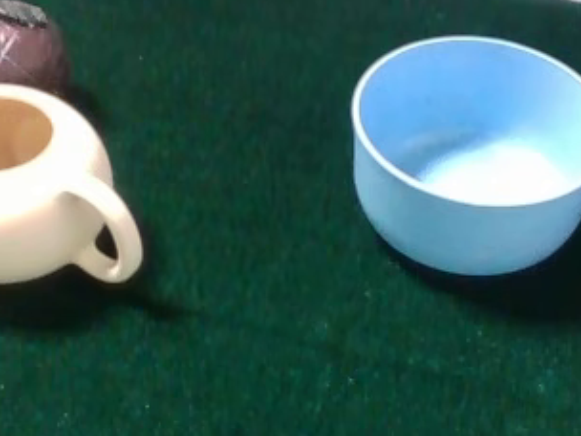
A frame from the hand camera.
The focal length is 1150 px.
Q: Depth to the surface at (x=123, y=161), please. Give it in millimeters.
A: 556 mm
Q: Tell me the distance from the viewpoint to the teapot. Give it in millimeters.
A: 459 mm
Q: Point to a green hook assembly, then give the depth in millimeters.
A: There isn't a green hook assembly in this view.
